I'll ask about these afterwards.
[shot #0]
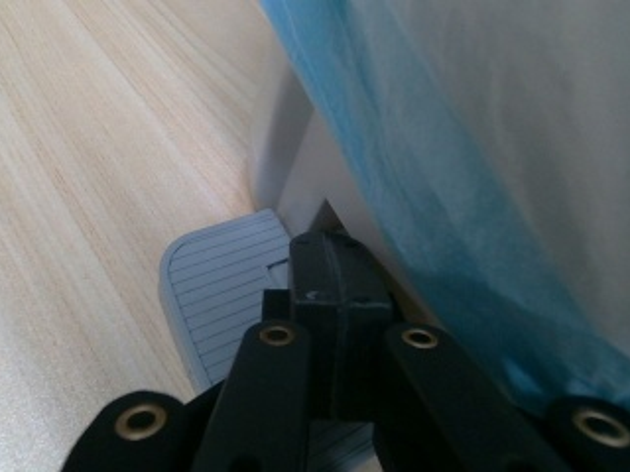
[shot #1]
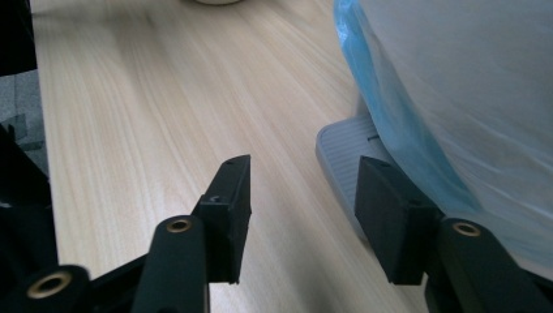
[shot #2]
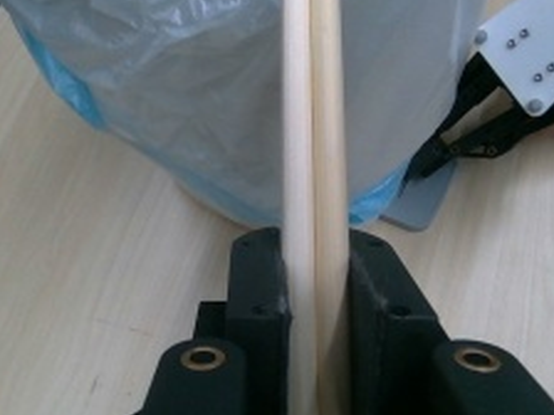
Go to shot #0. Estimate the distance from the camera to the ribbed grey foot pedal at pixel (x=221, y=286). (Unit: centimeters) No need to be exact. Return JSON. {"value_cm": 10}
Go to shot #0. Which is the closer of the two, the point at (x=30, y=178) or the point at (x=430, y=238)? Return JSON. {"value": "point at (x=430, y=238)"}
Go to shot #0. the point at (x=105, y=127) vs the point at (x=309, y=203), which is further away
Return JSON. {"value": "point at (x=105, y=127)"}
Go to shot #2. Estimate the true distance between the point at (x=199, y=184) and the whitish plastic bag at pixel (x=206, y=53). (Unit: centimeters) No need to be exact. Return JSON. {"value_cm": 11}
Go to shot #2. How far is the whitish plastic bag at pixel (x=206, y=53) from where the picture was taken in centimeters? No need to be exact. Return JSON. {"value_cm": 18}
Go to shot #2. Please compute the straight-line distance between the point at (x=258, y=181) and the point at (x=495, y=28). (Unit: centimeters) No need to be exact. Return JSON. {"value_cm": 14}
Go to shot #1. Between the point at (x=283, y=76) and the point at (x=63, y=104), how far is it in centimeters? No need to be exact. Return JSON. {"value_cm": 18}
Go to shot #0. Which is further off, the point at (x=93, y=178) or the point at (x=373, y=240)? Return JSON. {"value": "point at (x=93, y=178)"}
